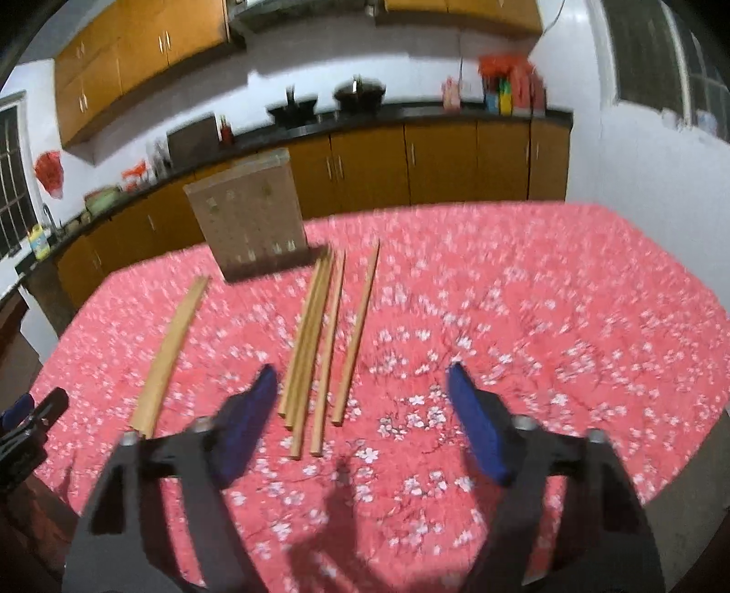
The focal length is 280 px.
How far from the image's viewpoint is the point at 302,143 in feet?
4.03

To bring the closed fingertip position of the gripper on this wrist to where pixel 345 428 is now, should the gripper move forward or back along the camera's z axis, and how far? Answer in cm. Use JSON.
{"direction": "forward", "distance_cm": 5.2}

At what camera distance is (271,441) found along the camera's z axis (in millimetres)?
176

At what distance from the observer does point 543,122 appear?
1197mm

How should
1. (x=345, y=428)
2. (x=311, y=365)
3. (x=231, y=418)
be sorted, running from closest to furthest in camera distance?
(x=231, y=418) → (x=345, y=428) → (x=311, y=365)

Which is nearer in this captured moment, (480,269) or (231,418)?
(231,418)

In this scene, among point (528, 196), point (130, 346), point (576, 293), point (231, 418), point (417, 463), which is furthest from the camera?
point (528, 196)

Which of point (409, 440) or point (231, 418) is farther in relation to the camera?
point (409, 440)

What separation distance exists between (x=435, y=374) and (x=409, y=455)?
6.9cm

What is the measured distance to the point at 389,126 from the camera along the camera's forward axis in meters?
1.22

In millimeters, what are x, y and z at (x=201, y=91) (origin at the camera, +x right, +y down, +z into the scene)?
(-1150, -1460, 1333)

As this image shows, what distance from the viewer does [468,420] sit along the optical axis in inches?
3.47

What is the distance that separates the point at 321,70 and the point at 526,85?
1364 millimetres

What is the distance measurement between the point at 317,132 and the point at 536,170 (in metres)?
1.33

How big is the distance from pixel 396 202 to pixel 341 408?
56.56 inches

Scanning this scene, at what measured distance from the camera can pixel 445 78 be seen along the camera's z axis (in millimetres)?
1480

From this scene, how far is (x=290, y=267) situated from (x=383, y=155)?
119.1cm

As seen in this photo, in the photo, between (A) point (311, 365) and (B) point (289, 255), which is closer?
(A) point (311, 365)

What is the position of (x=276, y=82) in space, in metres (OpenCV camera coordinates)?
(-0.589, -1.445, 1.409)

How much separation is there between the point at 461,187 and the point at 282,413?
157.8cm

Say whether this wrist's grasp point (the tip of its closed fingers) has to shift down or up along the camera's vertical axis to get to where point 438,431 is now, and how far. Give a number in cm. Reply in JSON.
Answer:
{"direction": "down", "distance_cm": 5.4}

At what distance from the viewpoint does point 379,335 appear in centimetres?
24.9

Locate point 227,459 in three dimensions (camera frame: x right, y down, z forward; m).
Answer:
(-0.039, 0.046, 0.063)

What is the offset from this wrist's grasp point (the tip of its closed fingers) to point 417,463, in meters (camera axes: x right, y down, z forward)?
(0.033, 0.069, 0.025)

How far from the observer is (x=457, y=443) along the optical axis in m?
0.16

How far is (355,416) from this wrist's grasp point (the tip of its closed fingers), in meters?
0.08

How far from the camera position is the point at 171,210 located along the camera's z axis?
4.273 feet
